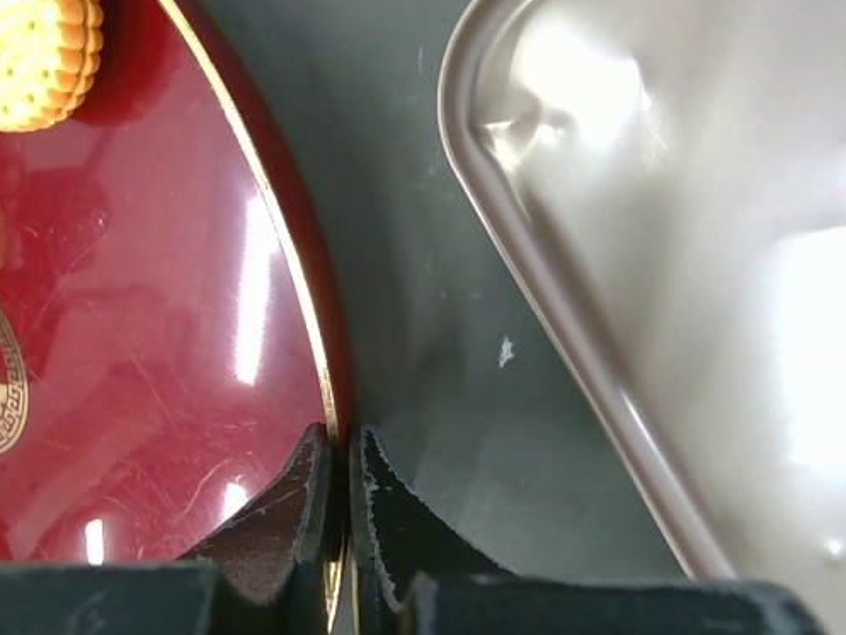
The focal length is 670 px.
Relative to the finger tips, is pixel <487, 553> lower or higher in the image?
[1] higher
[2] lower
[2]
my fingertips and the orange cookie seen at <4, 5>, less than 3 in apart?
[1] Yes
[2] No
[2]
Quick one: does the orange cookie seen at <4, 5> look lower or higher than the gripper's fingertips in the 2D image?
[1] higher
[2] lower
[1]
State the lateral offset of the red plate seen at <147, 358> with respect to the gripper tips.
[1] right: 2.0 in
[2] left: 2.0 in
[2]
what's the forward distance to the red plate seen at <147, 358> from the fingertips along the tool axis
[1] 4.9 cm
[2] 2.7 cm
[2]
